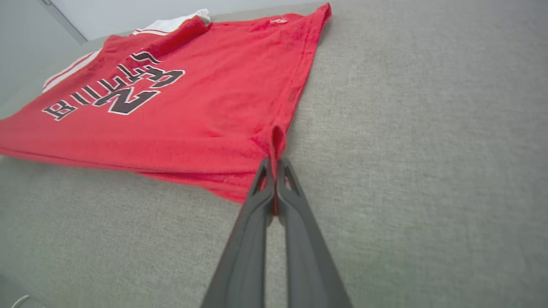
pixel column 55, row 211 distance from viewpoint: 8 in
pixel column 105, row 245 distance from viewpoint: 7 in
pixel column 503, row 143 distance from viewpoint: 6 in
pixel column 141, row 141 distance from viewpoint: 7 in
pixel column 472, row 212 distance from viewpoint: 5 in
pixel column 504, row 144 distance from viewpoint: 6 in
pixel column 407, row 176 range from camera: 6 in
